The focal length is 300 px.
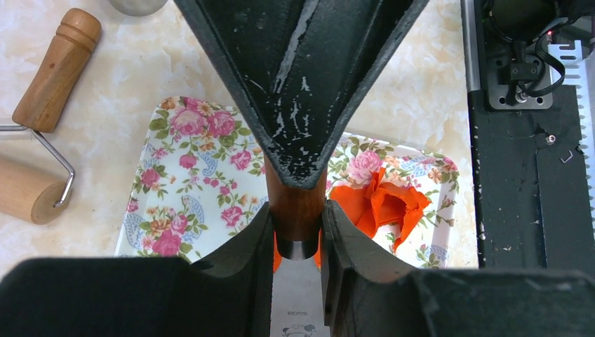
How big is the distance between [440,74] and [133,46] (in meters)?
0.315

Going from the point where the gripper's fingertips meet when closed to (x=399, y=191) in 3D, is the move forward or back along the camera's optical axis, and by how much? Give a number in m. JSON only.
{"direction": "forward", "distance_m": 0.128}

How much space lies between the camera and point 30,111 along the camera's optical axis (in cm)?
26.0

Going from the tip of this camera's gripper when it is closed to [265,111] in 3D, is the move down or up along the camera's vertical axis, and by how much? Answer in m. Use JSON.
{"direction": "up", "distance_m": 0.034}

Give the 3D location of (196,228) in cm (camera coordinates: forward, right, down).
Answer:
(28.2, -9.9, 5.6)

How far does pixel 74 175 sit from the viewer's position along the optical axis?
0.878ft

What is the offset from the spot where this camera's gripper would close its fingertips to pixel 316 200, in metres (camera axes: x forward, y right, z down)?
(-0.030, 0.005, -0.007)

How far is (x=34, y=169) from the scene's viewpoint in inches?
10.33

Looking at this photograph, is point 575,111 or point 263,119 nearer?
point 263,119

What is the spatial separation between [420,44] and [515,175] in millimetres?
168

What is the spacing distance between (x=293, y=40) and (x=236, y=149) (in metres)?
0.236

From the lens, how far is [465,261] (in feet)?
0.987

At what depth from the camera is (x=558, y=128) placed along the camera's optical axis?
0.313 metres

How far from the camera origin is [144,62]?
298 mm

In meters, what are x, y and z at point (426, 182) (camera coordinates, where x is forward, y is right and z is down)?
(0.303, 0.124, 0.014)

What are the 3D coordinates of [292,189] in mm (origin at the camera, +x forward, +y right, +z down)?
(112, -4, 8)

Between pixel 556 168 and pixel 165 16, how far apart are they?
1.409 ft

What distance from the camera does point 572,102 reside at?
317mm

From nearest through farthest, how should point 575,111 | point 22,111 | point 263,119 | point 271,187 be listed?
point 263,119
point 271,187
point 22,111
point 575,111

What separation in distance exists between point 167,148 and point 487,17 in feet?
1.154

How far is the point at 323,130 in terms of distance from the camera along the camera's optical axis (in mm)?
84

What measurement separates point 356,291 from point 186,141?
26.3 centimetres

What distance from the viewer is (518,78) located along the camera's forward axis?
0.302 metres

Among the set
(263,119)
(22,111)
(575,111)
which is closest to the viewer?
(263,119)

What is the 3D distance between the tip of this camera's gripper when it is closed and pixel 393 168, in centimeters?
17.9

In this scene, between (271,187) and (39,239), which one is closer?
(271,187)

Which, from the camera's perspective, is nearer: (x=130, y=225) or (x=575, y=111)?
(x=130, y=225)
